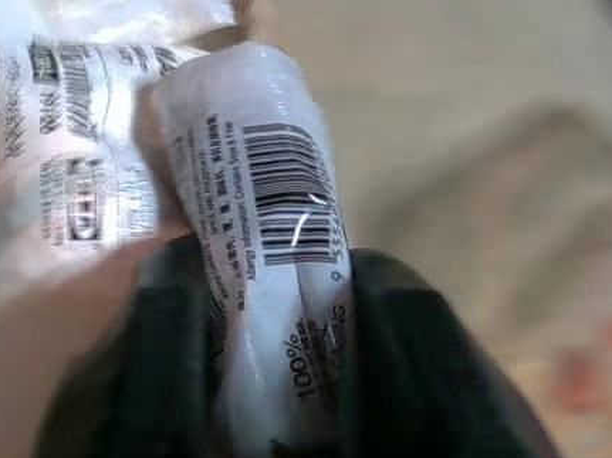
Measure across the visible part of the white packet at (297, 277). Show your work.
True span ≈ 1.9 cm
Edges: (212, 290), (349, 270)
Apparent span = √((349 − 212)² + (290 − 270)²) = 138 px
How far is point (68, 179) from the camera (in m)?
0.11
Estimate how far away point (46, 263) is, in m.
0.10
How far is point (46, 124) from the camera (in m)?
0.12
